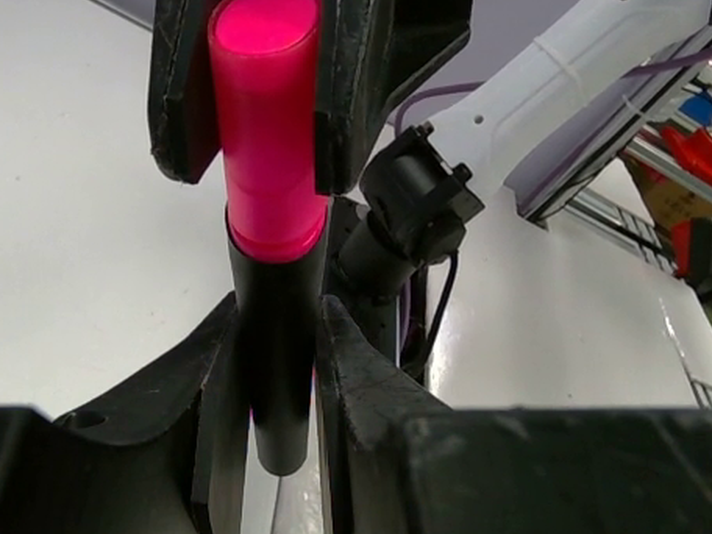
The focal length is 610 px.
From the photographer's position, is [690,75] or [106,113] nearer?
[106,113]

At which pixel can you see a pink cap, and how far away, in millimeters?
(267,167), 88 millimeters

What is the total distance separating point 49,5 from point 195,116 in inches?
24.30

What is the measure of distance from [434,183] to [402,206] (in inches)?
1.16

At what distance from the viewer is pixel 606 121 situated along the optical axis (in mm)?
725

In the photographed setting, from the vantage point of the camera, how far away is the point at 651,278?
0.91 metres

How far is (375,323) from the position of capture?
0.52 metres

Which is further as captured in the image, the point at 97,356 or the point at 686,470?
the point at 97,356

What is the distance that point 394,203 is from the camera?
18.11 inches

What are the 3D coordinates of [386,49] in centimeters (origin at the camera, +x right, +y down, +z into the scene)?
(0.6, -4.1, 11.3)

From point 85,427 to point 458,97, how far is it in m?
0.73

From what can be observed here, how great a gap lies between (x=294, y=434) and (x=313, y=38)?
0.10 meters

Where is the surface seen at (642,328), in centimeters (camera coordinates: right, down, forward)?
(35.6, 7.6, 79.2)

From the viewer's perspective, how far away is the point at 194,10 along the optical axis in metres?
0.08

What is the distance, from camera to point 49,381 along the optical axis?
0.35 meters

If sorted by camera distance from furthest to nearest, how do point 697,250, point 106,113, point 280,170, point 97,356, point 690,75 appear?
point 697,250 > point 690,75 > point 106,113 > point 97,356 > point 280,170

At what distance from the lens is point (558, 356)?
0.65 meters

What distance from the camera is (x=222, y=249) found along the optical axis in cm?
49.2
